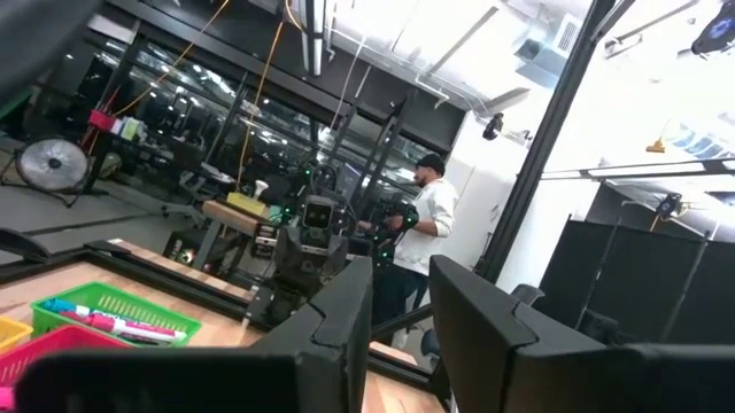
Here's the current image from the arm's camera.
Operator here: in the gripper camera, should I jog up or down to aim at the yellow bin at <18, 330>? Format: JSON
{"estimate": "down"}
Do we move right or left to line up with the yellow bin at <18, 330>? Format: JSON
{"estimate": "left"}
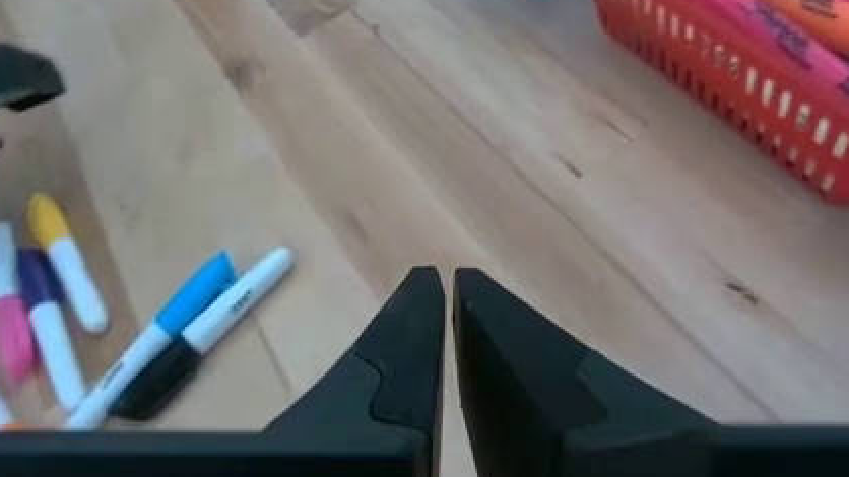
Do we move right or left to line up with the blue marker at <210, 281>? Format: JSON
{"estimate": "left"}
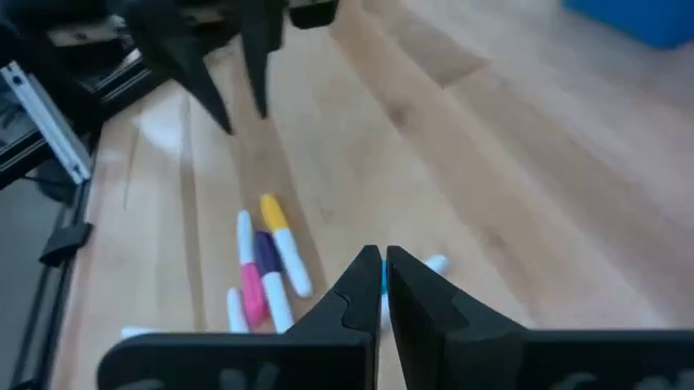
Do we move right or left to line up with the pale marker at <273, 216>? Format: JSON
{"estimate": "left"}
